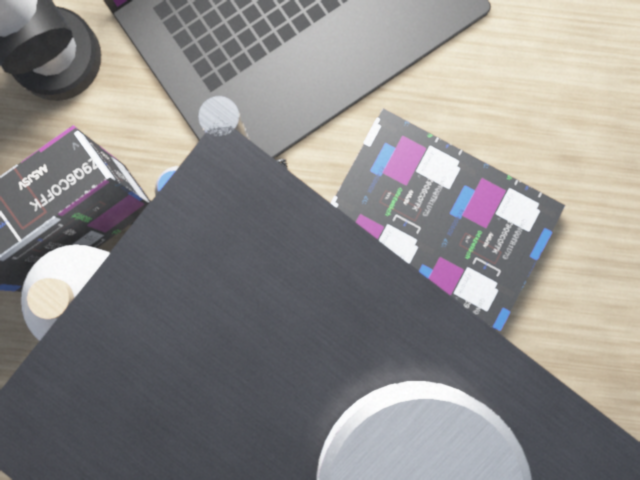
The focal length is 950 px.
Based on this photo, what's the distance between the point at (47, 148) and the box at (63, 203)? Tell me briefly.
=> Around 1.9in.
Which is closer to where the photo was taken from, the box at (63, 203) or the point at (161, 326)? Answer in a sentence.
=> It's the point at (161, 326).
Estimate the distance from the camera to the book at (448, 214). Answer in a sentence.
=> I'd say 38.4in.
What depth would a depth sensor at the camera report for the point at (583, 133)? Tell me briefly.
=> Estimated at 40.0in.
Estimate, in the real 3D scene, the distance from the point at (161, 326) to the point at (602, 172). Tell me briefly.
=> Around 28.2in.
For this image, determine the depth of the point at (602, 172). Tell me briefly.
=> Roughly 39.9in from the viewpoint.
